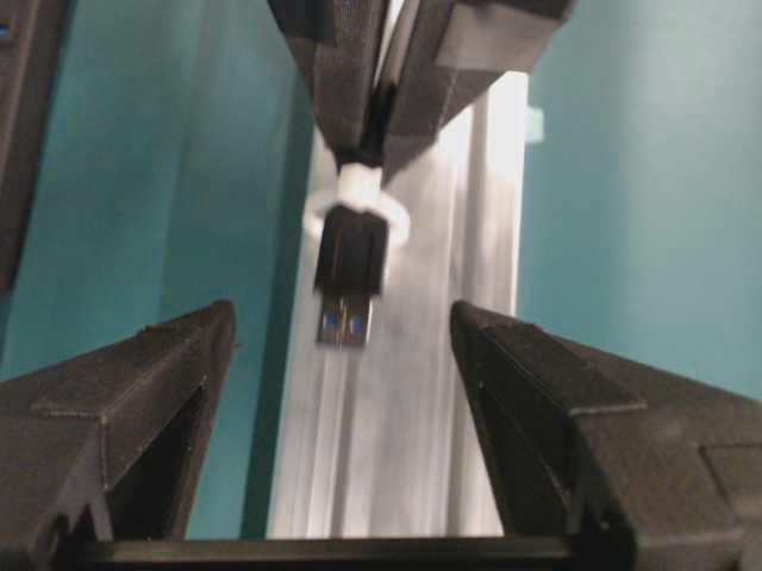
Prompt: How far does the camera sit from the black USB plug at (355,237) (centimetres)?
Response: 15.2 cm.

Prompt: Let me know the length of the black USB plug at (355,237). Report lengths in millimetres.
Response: 28 mm.

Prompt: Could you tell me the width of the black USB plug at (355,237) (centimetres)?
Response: 1.3 cm.

